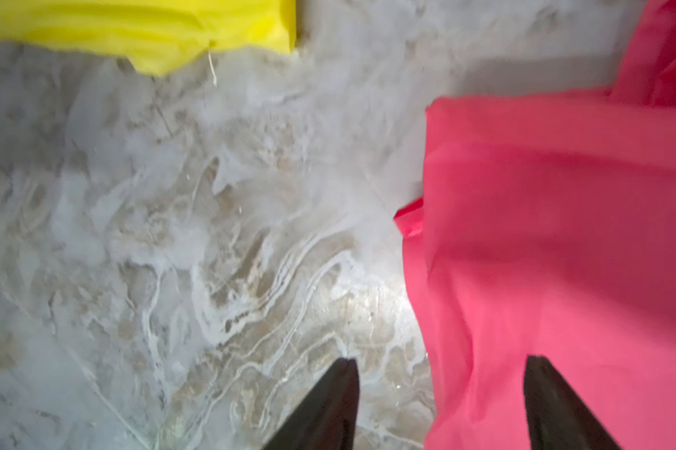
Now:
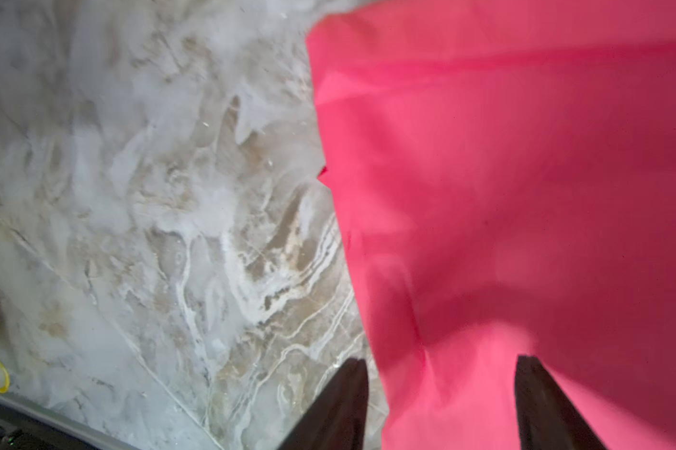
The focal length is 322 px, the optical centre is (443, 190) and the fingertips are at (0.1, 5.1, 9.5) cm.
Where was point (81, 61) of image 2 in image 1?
[79, 119]
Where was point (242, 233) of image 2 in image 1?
[210, 266]
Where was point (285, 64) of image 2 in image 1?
[258, 138]
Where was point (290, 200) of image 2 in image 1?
[254, 240]
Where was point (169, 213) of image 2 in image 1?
[145, 248]
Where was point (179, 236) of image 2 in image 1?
[151, 269]
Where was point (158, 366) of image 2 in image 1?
[113, 392]
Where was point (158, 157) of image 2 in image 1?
[141, 201]
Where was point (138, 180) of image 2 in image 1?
[118, 219]
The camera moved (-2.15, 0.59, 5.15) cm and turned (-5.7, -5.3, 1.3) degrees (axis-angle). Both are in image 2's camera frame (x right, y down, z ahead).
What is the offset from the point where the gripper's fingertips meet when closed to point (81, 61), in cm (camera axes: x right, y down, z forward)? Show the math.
Same point in image 1: (79, 119)
Lens distortion: small
With the camera's turn undone = (79, 119) rotated by (5.7, 5.3, -1.3) degrees = (131, 100)
Parallax in x = 131 − 81 = 50 px
Pixels from centre = 131 − 443 = -312 px
Depth = (focal length × move right − pixels from centre × move ahead) ÷ parallax = (322 × (-2.15) − (-312) × 5.15) ÷ 50 = (-692.3 − (-1606.8)) ÷ 50 = 914.5 ÷ 50 = 18.3 cm
Right of the camera ≈ -20.7 cm
Down from the camera ≈ -6.9 cm
From the fingertips = (right, down, depth) − fingertips = (-20.7, -6.9, 18.3) − (0.1, 5.1, 9.5) = (-20.8, -12.0, 8.8) cm
Between the fingers? no
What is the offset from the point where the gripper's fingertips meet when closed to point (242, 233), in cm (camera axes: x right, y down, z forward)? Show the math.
Same point in image 1: (210, 266)
Lens distortion: small
With the camera's turn undone = (210, 266) rotated by (5.7, 5.3, -1.3) degrees = (258, 234)
Parallax in x = 258 − 242 = 16 px
Pixels from centre = 258 − 443 = -185 px
Depth = (focal length × move right − pixels from centre × move ahead) ÷ parallax = (322 × (-2.15) − (-185) × 5.15) ÷ 16 = (-692.3 − (-952.75)) ÷ 16 = 260.45 ÷ 16 = 16.3 cm
Right of the camera ≈ -10.2 cm
Down from the camera ≈ 2.0 cm
From the fingertips = (right, down, depth) − fingertips = (-10.2, 2.0, 16.3) − (0.1, 5.1, 9.5) = (-10.3, -3.1, 6.8) cm
Between the fingers? no
